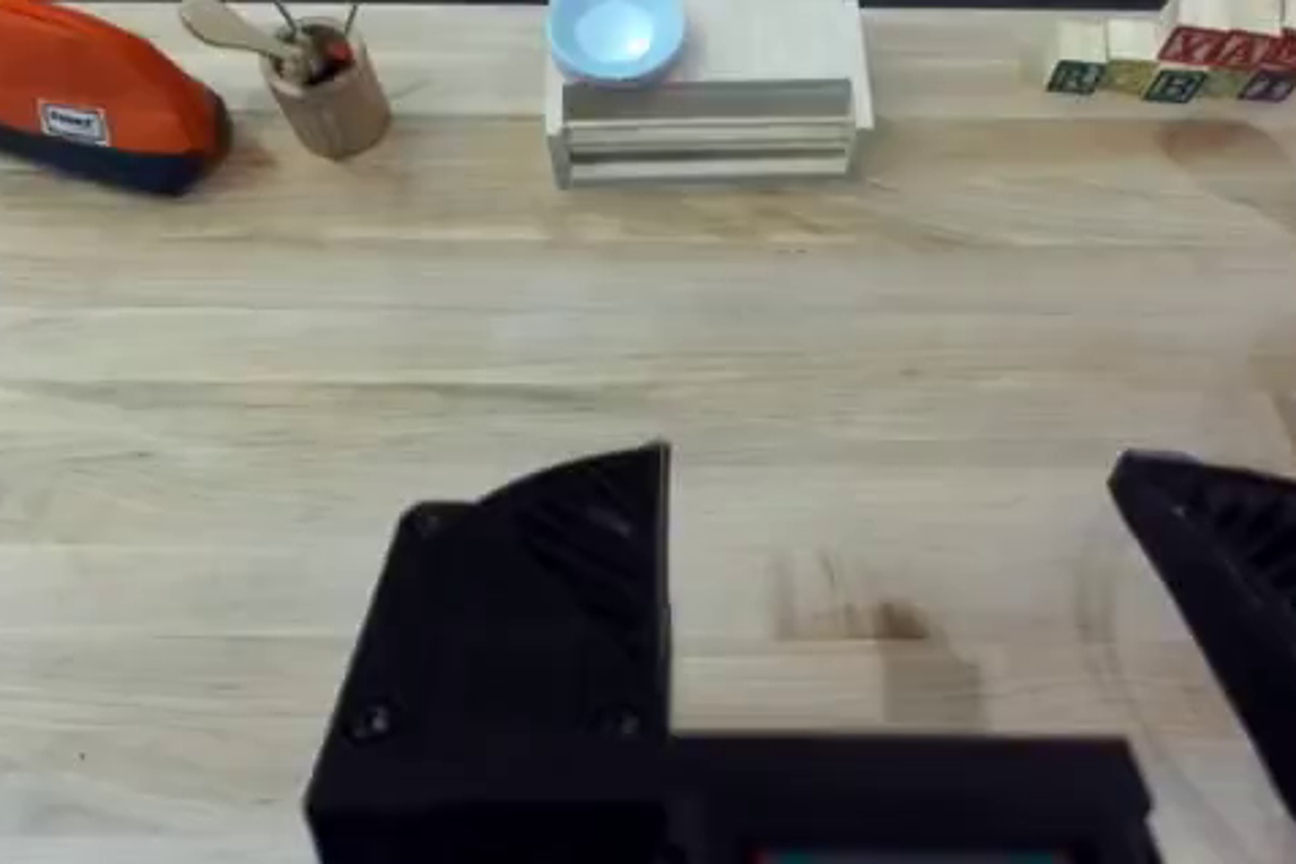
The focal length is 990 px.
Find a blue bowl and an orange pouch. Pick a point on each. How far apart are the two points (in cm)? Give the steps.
Blue bowl: pixel (620, 23), depth ~ 57.0 cm
Orange pouch: pixel (17, 72), depth ~ 55.0 cm
Gap across the image ~ 33.6 cm
Depth gap = 57.0 - 55.0 = 2.0 cm
Distance = sqrt(gap across the image**2 + depth gap**2) = sqrt(33.6**2 + 2.0**2) = 33.7 cm
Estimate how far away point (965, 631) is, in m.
0.50
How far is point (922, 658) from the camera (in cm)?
49.4
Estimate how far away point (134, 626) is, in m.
0.50
